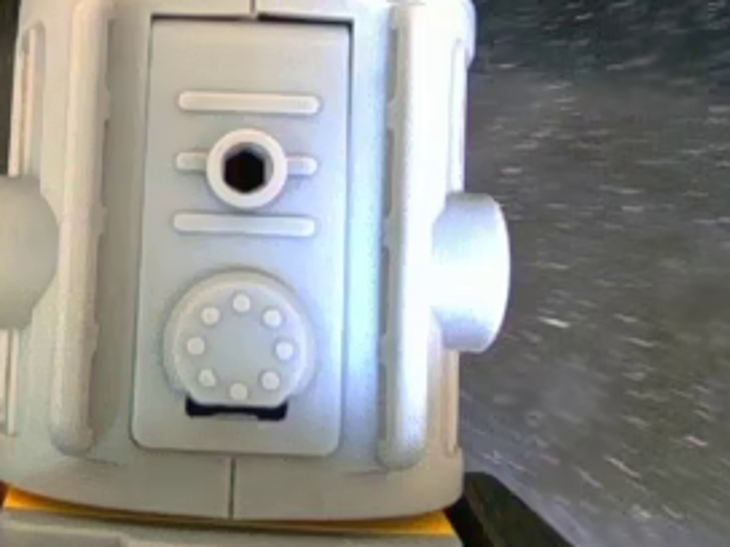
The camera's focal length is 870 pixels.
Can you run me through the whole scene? A light grey molded plastic object fills the left and middle of the view, with a panel that has raised bars, a ringed hole and a round disc of small bumps. Rounded knobs stick out at its sides and there's a strip of yellow along the bottom. To the right is a dark grey, speckled, streaky-looking surface.
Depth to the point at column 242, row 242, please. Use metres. It's roughly 0.074 meters from the lens.
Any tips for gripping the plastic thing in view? Hold it gently by its sides and avoid pressing on the panel on its face.
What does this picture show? A close-up of a light grey plastic object with a panel and side knobs, next to a dark speckled surface.
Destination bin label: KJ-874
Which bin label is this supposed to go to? Bin KJ-874
